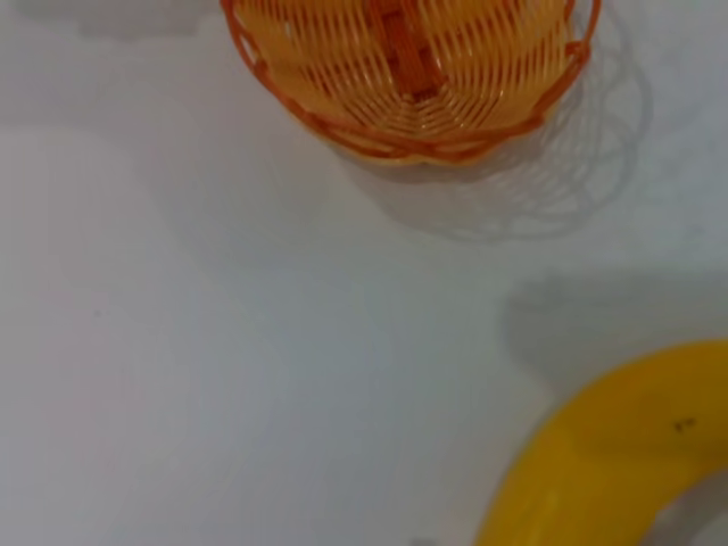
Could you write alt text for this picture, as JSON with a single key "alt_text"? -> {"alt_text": "A woven basket and a yellow banana, both partly out of frame, on a pale surface"}
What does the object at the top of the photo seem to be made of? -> It seems to be made of woven strands, possibly wicker or plastic made to look like it.
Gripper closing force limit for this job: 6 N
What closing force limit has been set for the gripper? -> 6 N
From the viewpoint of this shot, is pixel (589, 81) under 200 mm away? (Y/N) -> N
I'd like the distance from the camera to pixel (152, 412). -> Around 231 mm.
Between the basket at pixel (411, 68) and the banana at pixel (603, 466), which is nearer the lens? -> The banana is closer to the camera.
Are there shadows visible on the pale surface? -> Yes, shadows fall across the pale surface.
